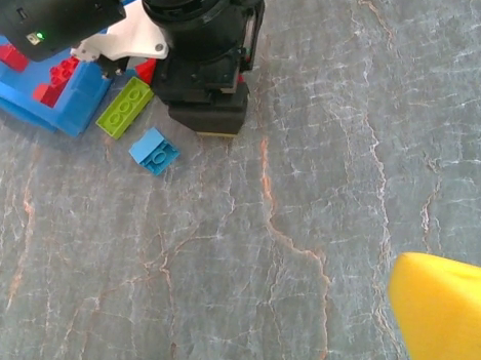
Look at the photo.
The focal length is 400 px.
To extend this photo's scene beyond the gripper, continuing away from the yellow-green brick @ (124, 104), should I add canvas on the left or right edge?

Right

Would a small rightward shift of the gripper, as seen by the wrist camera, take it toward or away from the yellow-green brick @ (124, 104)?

Away from

